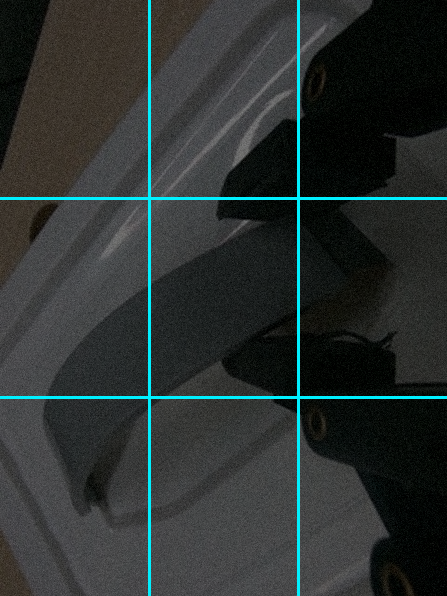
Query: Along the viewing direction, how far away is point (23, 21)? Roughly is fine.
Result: approx. 127 cm
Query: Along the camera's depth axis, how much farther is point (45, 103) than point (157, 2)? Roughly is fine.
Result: approx. 5 cm
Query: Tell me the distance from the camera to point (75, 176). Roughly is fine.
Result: approx. 33 cm
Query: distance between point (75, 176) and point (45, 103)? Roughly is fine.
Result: approx. 7 cm
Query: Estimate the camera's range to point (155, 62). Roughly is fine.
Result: approx. 29 cm
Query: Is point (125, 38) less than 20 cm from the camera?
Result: no
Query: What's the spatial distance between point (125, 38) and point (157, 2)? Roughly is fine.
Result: approx. 3 cm
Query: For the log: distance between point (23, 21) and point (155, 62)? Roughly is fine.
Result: approx. 132 cm
